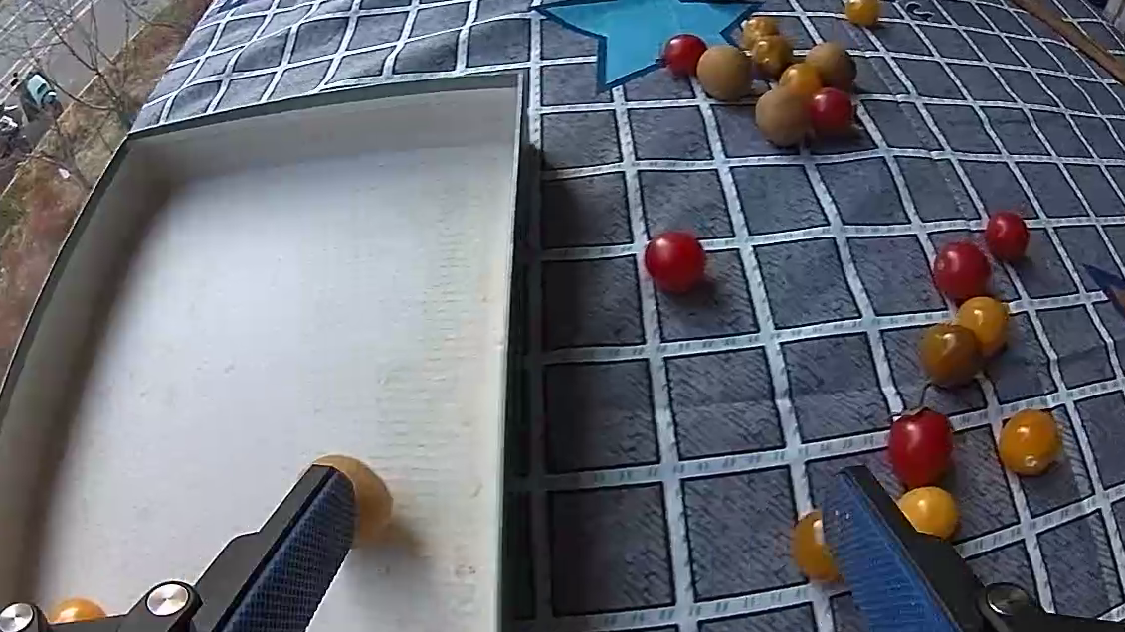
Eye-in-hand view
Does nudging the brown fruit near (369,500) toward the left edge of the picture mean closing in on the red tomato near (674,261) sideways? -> No.
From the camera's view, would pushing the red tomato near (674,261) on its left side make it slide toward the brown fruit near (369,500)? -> No.
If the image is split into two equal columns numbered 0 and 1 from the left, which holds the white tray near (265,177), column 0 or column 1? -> Column 0.
